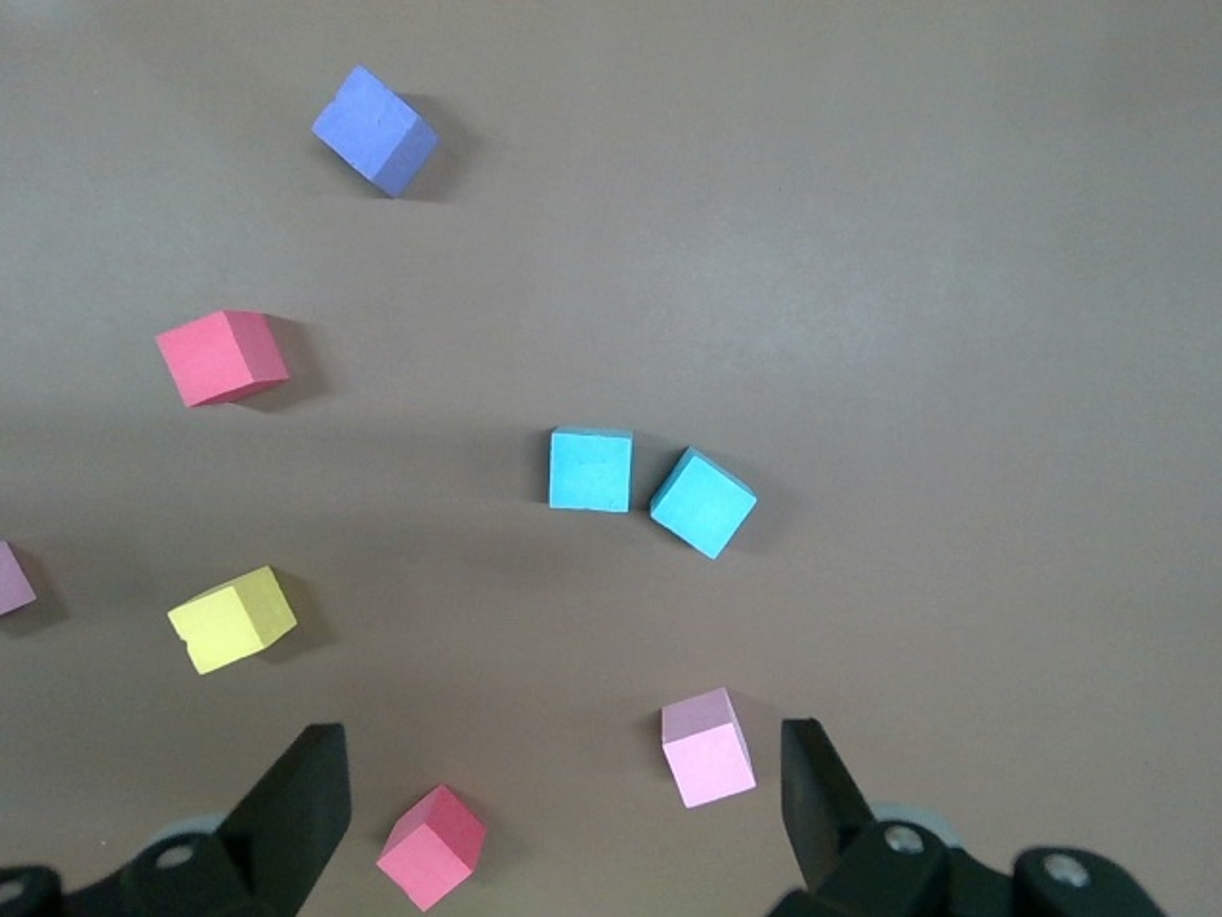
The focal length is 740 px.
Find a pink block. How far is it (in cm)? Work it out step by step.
Location: (222, 358)
Opposite edges: (175, 376), (272, 337)
Size in the image = sqrt((272 - 175)^2 + (376 - 337)^2) = 105 px
Real size ≈ 7.8 cm
Depth = focal length * real size / size in the image = 740 * 7.8 / 105 = 55.0 cm
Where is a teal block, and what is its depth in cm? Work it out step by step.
Location: (701, 501)
Opposite edges: (667, 479), (736, 528)
Size in the image = sqrt((736 - 667)^2 + (528 - 479)^2) = 85 px
Real size ≈ 6.5 cm
Depth = focal length * real size / size in the image = 740 * 6.5 / 85 = 56.6 cm
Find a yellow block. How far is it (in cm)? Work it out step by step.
Location: (231, 621)
Opposite edges: (217, 587), (250, 653)
Size in the image = sqrt((250 - 217)^2 + (653 - 587)^2) = 74 px
Real size ≈ 6.0 cm
Depth = focal length * real size / size in the image = 740 * 6.0 / 74 = 60.0 cm
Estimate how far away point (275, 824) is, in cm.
11.7
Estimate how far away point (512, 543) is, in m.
0.636
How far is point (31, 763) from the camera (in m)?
0.681
